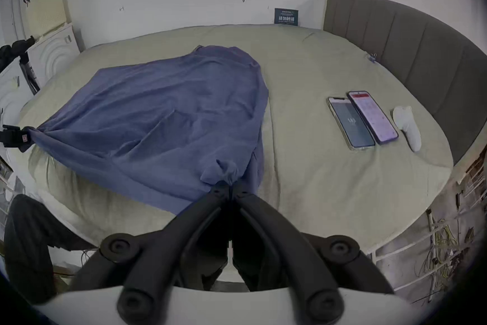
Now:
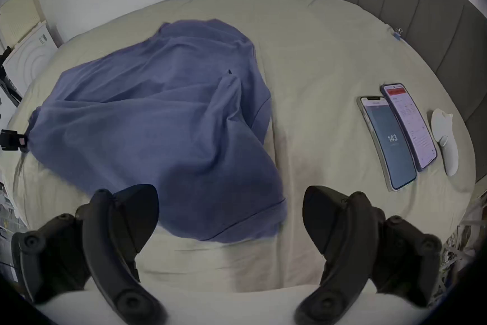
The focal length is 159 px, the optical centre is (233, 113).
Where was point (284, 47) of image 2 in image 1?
[280, 69]
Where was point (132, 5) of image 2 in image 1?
[157, 26]
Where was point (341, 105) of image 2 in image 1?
[314, 101]
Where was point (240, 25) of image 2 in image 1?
[251, 53]
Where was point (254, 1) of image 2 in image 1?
[262, 35]
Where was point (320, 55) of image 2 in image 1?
[305, 75]
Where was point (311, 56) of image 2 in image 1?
[298, 75]
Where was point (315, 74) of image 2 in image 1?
[299, 85]
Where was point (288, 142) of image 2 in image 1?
[280, 116]
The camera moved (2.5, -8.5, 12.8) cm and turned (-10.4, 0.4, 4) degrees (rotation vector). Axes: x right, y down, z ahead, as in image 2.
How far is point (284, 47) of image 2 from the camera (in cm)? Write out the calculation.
In image 1: (280, 69)
Lens distortion: too large to triangulate
Depth by eye ≈ 27.2 cm
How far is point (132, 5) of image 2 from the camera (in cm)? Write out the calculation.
In image 1: (157, 26)
Lens distortion: too large to triangulate
Depth by eye ≈ 75.7 cm
